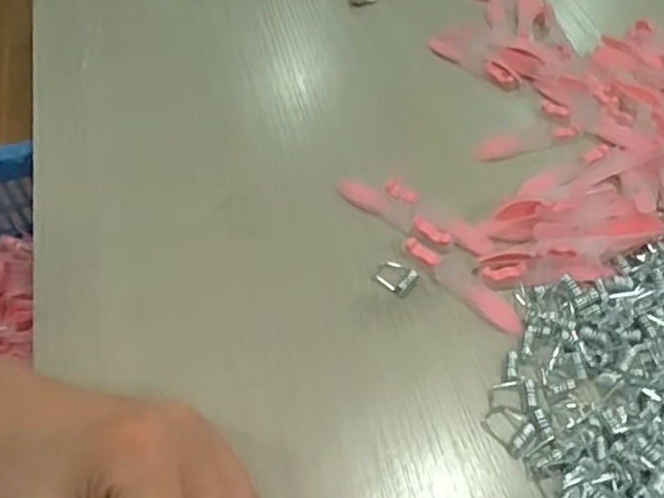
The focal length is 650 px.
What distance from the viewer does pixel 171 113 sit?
432 mm

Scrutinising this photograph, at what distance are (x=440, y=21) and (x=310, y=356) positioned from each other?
29.3 centimetres

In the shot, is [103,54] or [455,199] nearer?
[455,199]

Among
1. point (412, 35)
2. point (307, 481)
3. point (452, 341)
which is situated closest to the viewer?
point (307, 481)

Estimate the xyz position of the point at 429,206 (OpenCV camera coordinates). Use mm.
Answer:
(58, -25, 379)

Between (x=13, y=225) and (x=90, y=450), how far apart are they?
0.76 m

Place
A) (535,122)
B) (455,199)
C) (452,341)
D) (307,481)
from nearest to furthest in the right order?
(307,481)
(452,341)
(455,199)
(535,122)

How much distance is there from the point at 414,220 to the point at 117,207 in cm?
16.9

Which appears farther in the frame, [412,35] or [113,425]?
[412,35]

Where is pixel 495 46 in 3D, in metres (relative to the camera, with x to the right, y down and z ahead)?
(0.122, -0.151, 0.466)

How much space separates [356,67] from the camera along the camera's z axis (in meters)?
0.48

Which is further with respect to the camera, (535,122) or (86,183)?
(535,122)

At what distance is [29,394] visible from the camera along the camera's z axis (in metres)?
0.26

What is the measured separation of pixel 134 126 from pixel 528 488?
310 millimetres

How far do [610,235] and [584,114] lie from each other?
0.12 metres

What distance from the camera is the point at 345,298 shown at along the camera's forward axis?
0.34 metres

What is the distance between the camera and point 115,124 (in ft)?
1.38

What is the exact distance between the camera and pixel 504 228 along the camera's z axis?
36.7 cm

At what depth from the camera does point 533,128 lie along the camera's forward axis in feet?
1.39

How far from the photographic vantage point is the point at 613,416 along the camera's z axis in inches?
11.76

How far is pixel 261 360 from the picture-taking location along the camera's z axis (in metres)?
0.33

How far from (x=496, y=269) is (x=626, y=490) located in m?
0.12

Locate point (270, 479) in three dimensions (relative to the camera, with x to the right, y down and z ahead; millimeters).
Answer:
(-26, 99, 293)
